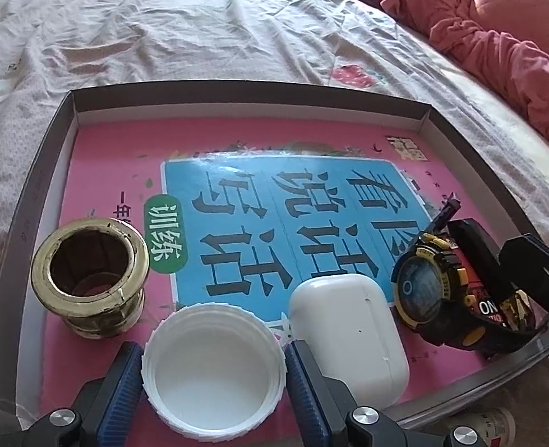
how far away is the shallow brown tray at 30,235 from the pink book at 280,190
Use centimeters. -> Close to 13.6cm.
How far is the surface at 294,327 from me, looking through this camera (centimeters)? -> The camera is 13.2cm from the surface at 294,327.
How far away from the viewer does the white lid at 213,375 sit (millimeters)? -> Around 103mm.
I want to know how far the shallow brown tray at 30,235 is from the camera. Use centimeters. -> About 12.6cm.
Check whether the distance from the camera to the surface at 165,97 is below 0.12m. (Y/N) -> N.
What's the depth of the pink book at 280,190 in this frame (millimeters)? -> Close to 202mm.
